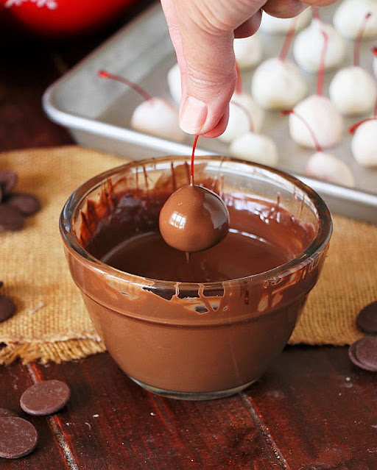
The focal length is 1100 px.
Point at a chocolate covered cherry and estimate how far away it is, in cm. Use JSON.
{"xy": [194, 219], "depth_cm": 42.1}
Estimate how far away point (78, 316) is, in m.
0.494
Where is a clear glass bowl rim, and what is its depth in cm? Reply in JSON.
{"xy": [158, 283], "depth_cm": 40.2}
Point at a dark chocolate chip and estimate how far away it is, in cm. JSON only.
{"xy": [45, 397], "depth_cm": 44.0}
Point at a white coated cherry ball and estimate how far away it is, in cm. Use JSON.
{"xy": [316, 122], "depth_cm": 61.4}
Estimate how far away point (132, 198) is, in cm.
47.8
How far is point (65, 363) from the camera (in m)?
0.466
